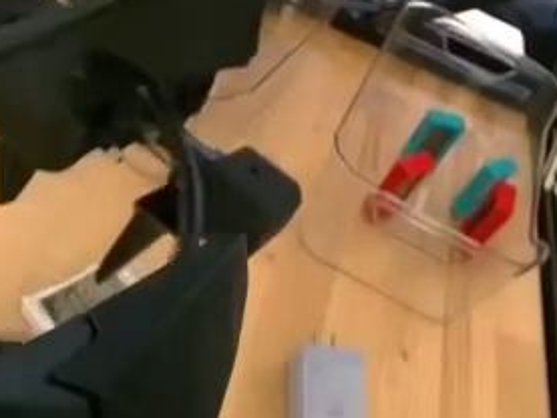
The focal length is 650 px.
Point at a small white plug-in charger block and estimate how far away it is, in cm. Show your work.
Location: (328, 366)
Opposite edges: (288, 396), (364, 396)
Apparent size = 364 - 288 = 76 px
Actual size: about 4.8 cm
Depth = focal length * actual size / apparent size = 650 * 4.8 / 76 = 41.1 cm
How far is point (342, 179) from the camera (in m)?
0.566
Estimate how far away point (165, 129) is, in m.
0.280
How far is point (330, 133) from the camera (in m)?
0.599
